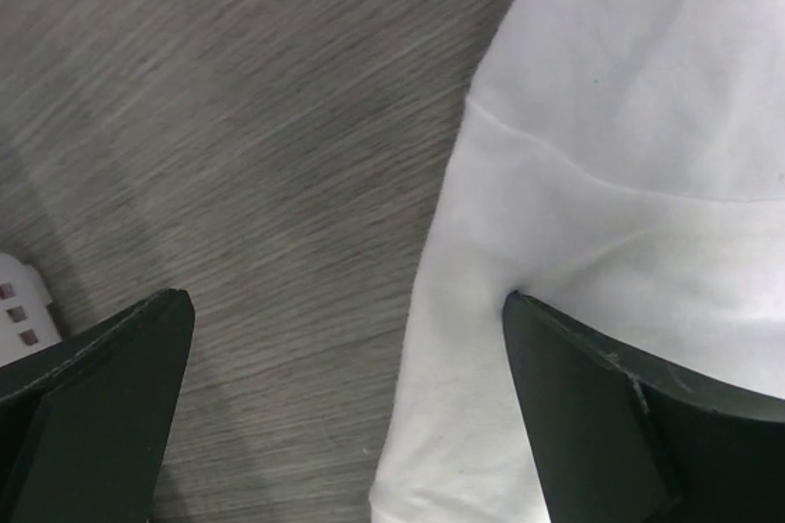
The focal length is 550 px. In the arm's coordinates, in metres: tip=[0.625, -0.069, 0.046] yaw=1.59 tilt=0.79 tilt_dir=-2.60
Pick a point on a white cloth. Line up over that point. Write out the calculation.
White cloth: pixel (625, 184)
Where the gripper would land: (382, 281)
Error right in the image ≈ 0.066 m
Error up in the image ≈ 0.035 m
Image right, in the arm's axes = (cos(yaw), sin(yaw)) = (cos(1.59), sin(1.59)) = (-0.019, 1.000)
Image up, in the arm's axes = (-sin(yaw), cos(yaw)) = (-1.000, -0.019)
Move = error right · image right + error up · image up = 0.066 · (-0.019, 1.000) + 0.035 · (-1.000, -0.019) = (-0.036, 0.065) m
New position = tip + move = (0.625, -0.069) + (-0.036, 0.065) = (0.589, -0.004) m
Distance to move = √((-0.036)² + 0.065²) = 0.074 m
Lined up to begin with (within 0.02 m)? 0.074 ≥ 0.02, so no
